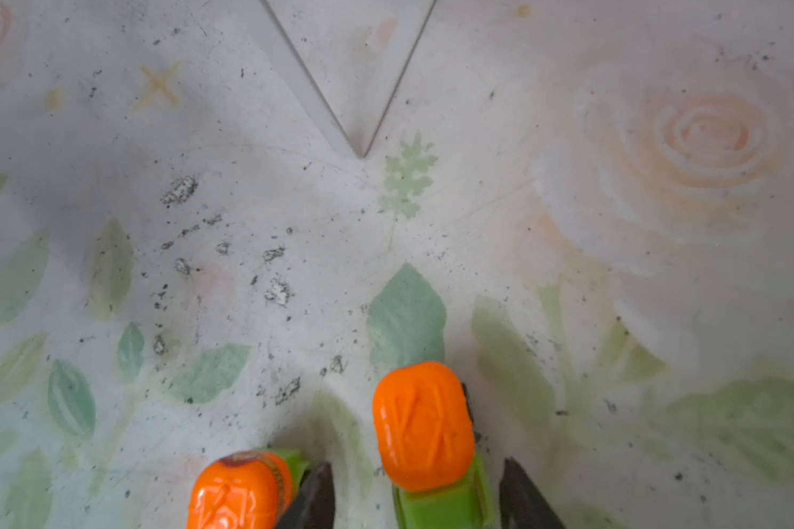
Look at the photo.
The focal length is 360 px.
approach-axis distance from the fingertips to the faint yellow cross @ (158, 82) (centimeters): 14.3
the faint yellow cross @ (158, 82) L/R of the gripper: left
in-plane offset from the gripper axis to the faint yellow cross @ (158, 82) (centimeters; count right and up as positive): [-12.8, 8.9]
